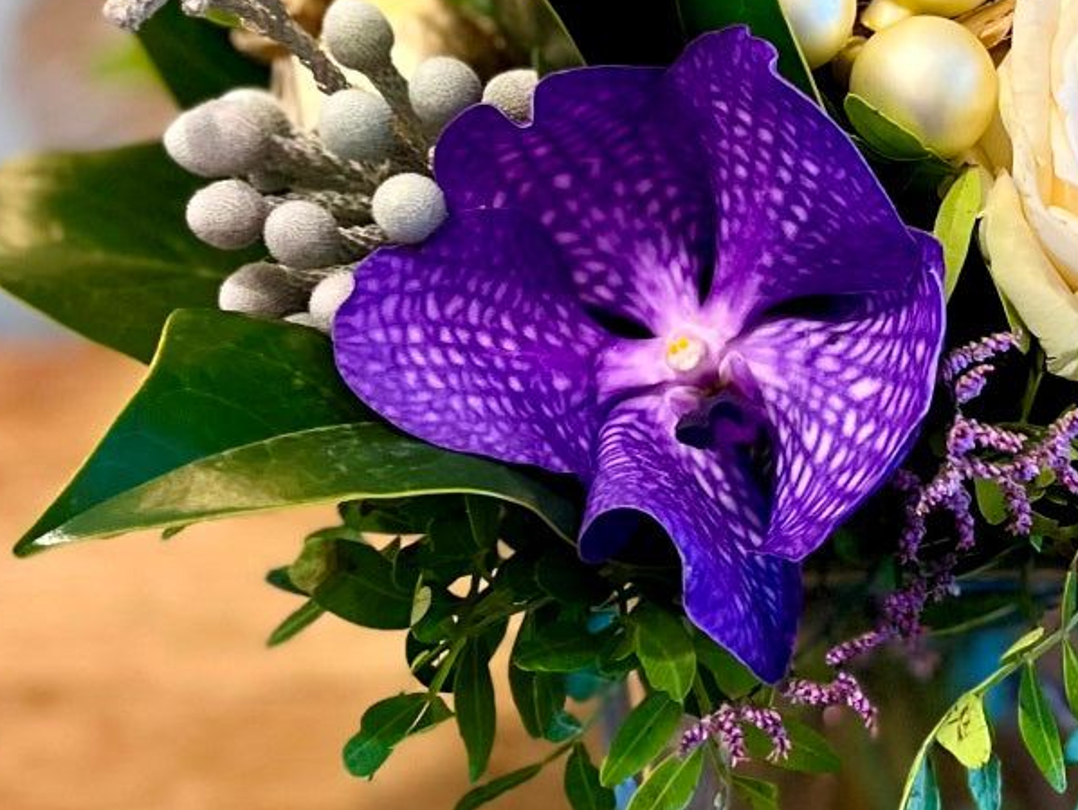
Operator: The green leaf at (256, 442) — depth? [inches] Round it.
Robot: 12in.
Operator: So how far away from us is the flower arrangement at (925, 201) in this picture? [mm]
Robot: 326mm.
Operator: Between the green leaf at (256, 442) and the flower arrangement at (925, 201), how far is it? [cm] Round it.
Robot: 9cm.
